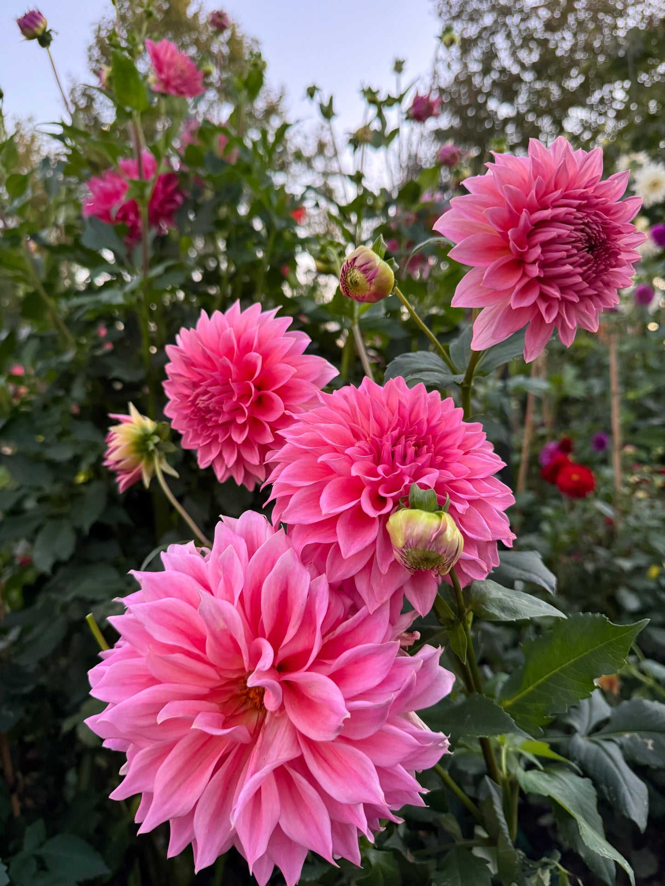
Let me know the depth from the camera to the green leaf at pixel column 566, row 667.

0.361 m, roughly.

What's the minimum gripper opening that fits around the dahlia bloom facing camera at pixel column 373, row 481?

It measures about 0.106 m.

